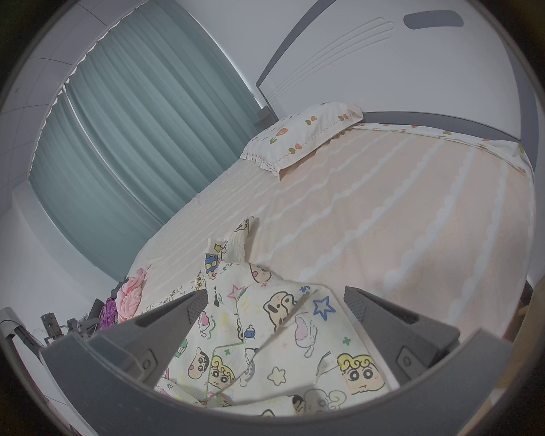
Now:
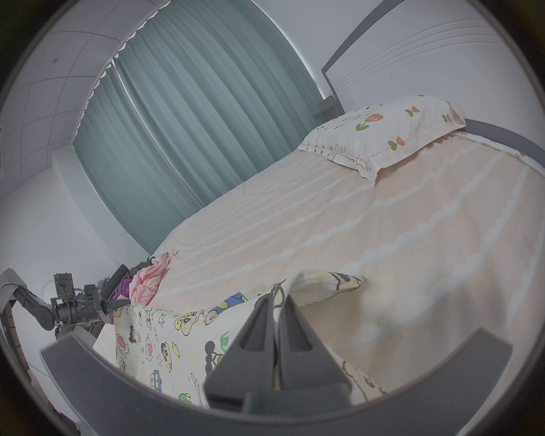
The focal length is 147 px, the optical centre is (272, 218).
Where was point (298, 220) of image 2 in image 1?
[235, 213]
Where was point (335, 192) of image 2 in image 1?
[258, 190]
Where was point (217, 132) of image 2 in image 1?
[168, 150]
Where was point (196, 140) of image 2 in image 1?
[148, 160]
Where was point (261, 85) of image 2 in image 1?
[204, 102]
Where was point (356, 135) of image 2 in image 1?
[269, 147]
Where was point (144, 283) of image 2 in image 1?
[129, 295]
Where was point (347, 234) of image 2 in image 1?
[259, 214]
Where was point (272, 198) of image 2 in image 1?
[220, 202]
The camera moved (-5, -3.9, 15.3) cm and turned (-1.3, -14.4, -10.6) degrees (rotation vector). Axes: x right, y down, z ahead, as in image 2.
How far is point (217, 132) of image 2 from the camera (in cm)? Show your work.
In image 1: (168, 150)
Lens distortion: too large to triangulate
Depth ≈ 123.3 cm
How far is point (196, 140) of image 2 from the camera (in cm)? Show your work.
In image 1: (148, 160)
Lens distortion: too large to triangulate
Depth ≈ 125.5 cm
